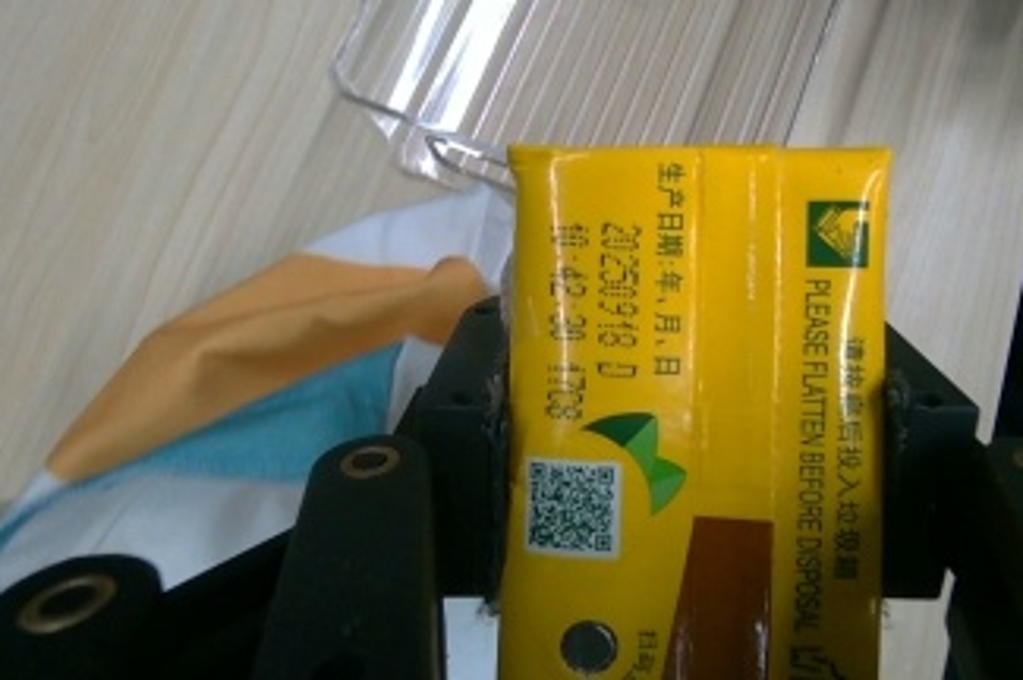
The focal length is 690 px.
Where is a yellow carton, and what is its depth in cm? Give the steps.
Location: (694, 530)
Edges: (515, 411), (880, 418)
Span in pixels = sqrt((880 - 515)^2 + (418 - 411)^2) = 365 px
Physical span ≈ 4.2 cm
Depth = focal length * physical span / span in pixels = 690 * 4.2 / 365 = 7.9 cm
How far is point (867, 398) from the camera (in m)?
0.08
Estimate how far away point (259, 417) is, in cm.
15.6
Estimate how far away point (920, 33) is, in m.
0.33
